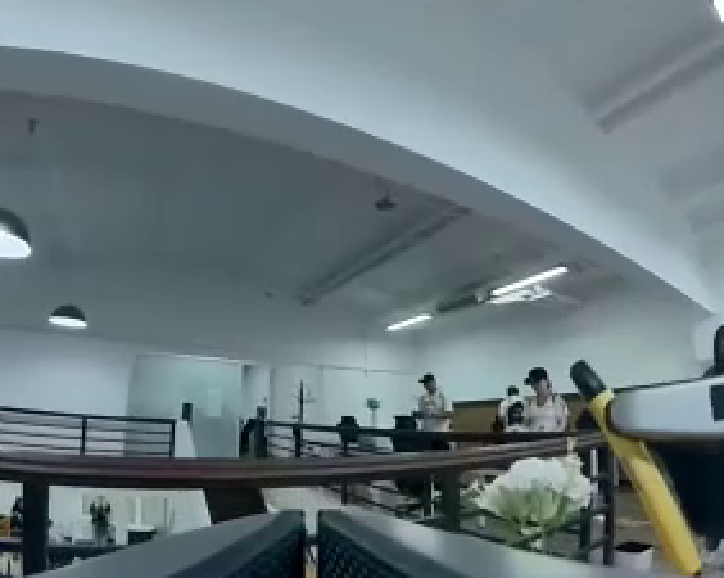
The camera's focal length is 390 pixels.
What distance separates the knife at 640,471 from the camera?
Answer: 0.19 m
How far from the camera would you say point 293,201 is?
Answer: 4.42 m
Now determine: point 406,253 or point 337,396, which is farther from the camera?
Answer: Point 337,396
dist the knife at 640,471 to point 309,332?
Answer: 7.04 m
I'd like the distance from the camera to point 93,304.
Answer: 5.22 m
How far is point 137,324 from me, looking through this camera?
Answer: 5.57 m
How far would I have to move to get from point 137,324 to point 93,304 in a straight line?
Answer: 0.77 m
What distance separates point 368,255 from the camera?
Answer: 5.72 m
